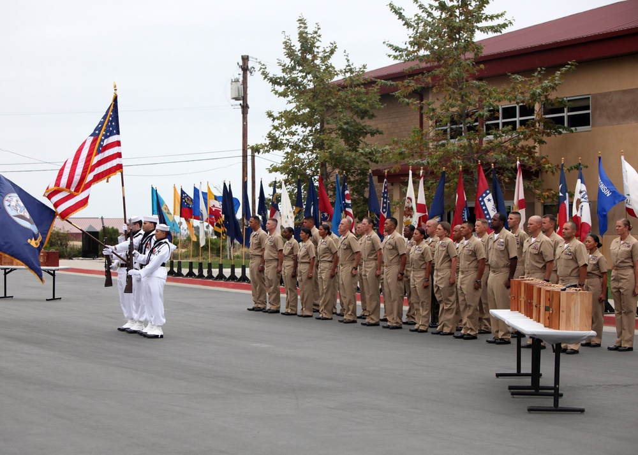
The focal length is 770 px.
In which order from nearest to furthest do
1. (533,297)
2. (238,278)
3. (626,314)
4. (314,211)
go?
1. (533,297)
2. (626,314)
3. (314,211)
4. (238,278)

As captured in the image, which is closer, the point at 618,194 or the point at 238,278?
the point at 618,194

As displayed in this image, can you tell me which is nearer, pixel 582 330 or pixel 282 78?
pixel 582 330

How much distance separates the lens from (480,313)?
14.5 metres

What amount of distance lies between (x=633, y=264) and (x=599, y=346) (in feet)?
4.60

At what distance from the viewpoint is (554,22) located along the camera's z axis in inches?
1168

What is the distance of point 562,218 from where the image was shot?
16.6 m

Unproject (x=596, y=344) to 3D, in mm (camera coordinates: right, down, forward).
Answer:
(4395, 1856, 12281)

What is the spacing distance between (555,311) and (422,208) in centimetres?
1063

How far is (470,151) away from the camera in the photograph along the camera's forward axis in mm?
22516

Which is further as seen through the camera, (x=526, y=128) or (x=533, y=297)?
(x=526, y=128)

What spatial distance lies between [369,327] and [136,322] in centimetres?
438

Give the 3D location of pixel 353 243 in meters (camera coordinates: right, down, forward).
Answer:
(0.70, 0.31, 15.57)

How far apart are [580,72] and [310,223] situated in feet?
36.5

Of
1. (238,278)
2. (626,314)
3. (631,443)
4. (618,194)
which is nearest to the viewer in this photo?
(631,443)

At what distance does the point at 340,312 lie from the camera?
55.7 ft

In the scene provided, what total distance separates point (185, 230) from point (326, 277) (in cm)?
4909

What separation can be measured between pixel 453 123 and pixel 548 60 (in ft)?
11.8

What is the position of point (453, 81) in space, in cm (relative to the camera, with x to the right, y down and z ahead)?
(391, -424, 2244)

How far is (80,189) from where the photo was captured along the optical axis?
1333 centimetres

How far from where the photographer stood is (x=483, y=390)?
8656mm

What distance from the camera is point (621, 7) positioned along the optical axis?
2731 centimetres

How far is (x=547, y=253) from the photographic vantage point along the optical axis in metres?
12.2
